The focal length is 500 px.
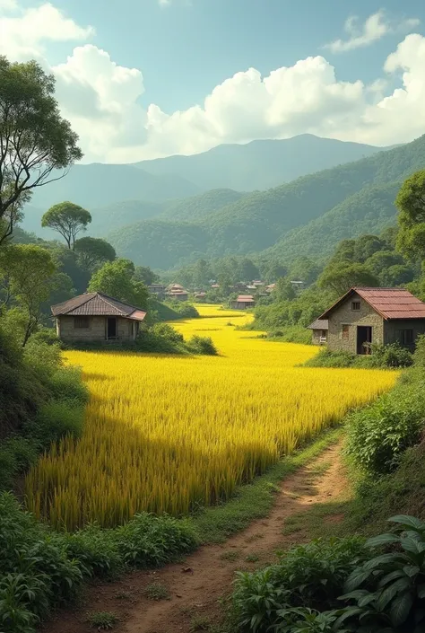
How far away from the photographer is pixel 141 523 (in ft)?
23.5

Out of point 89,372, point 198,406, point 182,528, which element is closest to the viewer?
point 182,528

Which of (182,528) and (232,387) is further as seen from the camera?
(232,387)

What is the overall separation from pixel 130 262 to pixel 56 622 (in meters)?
55.6

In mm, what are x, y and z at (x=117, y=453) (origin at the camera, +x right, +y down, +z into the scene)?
(-2047, 2940, 10711)

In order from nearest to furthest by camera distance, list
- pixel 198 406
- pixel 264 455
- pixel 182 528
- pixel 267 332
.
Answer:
pixel 182 528
pixel 264 455
pixel 198 406
pixel 267 332

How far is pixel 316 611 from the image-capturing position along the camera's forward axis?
405 centimetres

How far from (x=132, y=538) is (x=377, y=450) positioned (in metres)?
4.91

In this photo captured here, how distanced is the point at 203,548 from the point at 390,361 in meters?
24.1

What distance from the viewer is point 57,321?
38094 millimetres

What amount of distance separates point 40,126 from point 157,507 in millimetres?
16505

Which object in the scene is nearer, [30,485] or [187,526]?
[187,526]

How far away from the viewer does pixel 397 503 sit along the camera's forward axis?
668 centimetres

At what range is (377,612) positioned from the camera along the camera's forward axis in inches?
147

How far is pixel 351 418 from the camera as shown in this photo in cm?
1239

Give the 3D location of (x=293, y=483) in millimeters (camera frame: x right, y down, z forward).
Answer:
(1690, 3473, 10406)

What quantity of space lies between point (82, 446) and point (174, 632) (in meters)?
6.90

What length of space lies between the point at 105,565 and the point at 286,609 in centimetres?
269

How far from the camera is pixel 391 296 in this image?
32656 millimetres

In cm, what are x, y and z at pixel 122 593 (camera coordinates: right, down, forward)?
(-103, 314, 569)

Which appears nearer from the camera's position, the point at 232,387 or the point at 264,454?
the point at 264,454

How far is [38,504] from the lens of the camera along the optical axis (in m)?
7.90

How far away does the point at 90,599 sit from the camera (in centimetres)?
553
